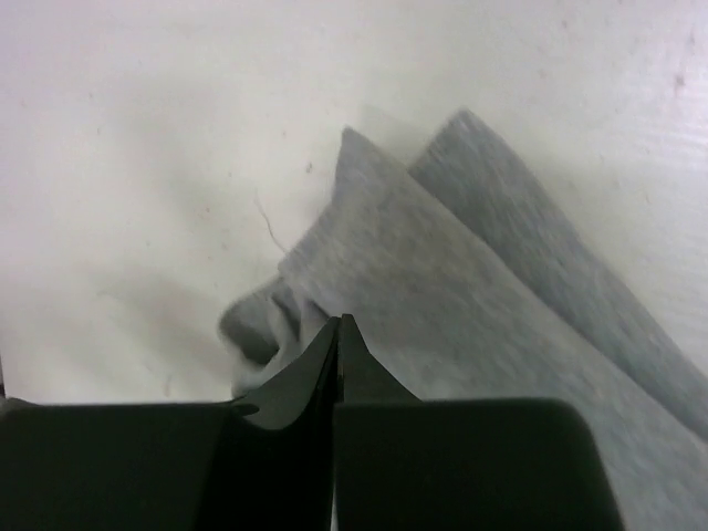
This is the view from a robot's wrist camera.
Which is closer to the camera if you compare the spot at (478, 102) and the spot at (0, 168)?
spot at (478, 102)
What's the distance between the spot at (478, 102) and the spot at (251, 405)? Give it in m.
0.143
Figure out whether the spot at (251, 405) or the spot at (445, 284) is nearer the camera.
spot at (251, 405)
Say how far the spot at (330, 240) is from the spot at (519, 201). Give it in m.
0.085
Which is more close to camera, the spot at (519, 201) or the spot at (330, 240)?
spot at (519, 201)
